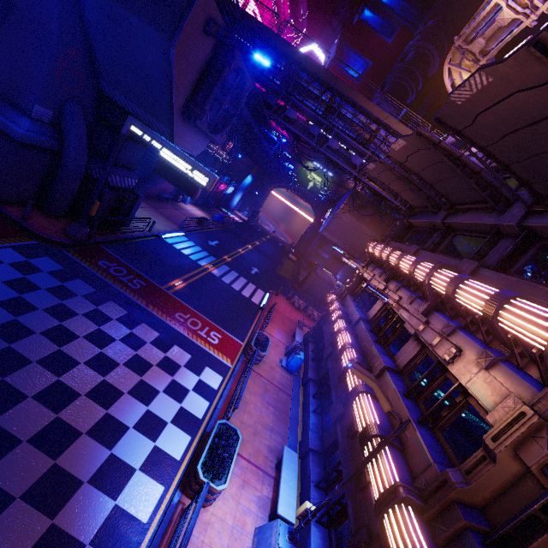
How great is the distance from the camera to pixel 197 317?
1622cm

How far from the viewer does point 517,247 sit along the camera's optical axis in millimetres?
8758

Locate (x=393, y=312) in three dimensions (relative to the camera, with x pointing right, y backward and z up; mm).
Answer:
(5759, -13211, -1878)

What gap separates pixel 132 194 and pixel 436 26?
217 ft

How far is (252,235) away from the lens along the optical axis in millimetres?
49812

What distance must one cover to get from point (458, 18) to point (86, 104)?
73507mm

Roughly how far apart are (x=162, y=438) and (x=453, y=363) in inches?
360

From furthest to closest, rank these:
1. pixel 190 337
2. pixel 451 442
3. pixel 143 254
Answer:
pixel 143 254, pixel 190 337, pixel 451 442

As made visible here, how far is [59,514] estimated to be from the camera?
6.14 metres

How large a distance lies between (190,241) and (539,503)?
26.4 m

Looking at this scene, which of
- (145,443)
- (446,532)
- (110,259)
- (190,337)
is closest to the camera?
(446,532)

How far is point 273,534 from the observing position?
7406 millimetres

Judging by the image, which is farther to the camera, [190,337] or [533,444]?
[190,337]

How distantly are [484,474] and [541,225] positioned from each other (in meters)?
6.89

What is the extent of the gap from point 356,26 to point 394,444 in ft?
271

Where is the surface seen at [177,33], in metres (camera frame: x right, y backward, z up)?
(-3.92, -11.16, 9.79)

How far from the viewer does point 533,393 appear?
5.34m

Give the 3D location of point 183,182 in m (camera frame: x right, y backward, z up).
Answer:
(-4.59, -13.91, 4.63)

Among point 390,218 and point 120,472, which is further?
point 390,218

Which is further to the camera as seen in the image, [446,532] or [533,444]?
[446,532]

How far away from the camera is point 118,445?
800cm

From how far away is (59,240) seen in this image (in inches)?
560

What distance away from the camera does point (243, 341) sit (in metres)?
17.0
